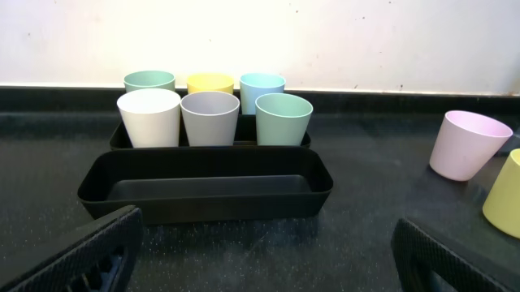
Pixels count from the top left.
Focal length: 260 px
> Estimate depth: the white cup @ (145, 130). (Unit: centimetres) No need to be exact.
About 32 cm
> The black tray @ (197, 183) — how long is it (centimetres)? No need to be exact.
About 26 cm
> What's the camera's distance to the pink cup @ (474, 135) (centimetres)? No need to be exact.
About 33 cm
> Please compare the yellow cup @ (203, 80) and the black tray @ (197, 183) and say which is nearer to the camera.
The black tray
